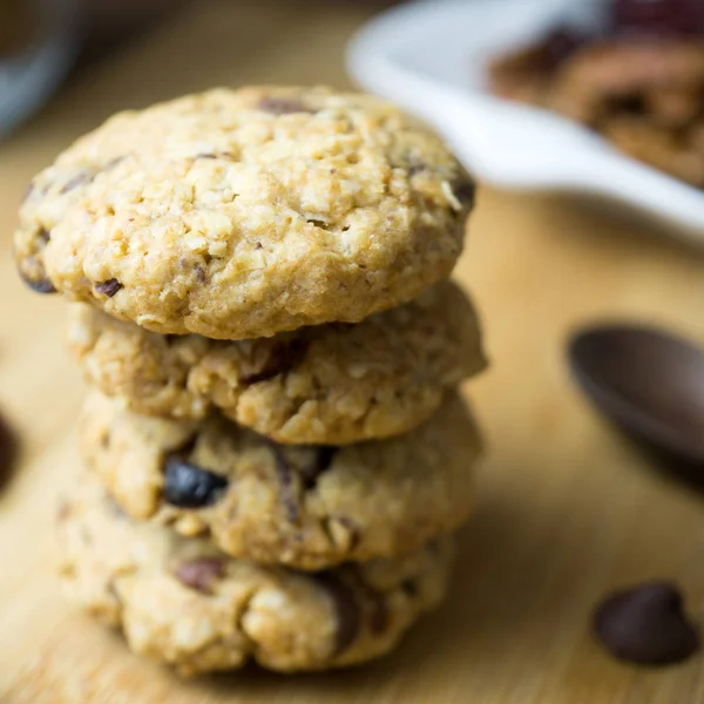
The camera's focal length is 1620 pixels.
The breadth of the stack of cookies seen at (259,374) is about forty-six millimetres.
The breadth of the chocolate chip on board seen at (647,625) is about eleven millimetres.
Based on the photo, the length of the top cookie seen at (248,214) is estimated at fifty-one millimetres.
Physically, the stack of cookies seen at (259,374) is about sixty-nine millimetres in length.
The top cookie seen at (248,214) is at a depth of one hundred seventy-seven millimetres.
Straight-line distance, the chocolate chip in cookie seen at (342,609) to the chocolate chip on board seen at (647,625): forty millimetres.
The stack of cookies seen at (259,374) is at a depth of one hundred eighty-seven millimetres.
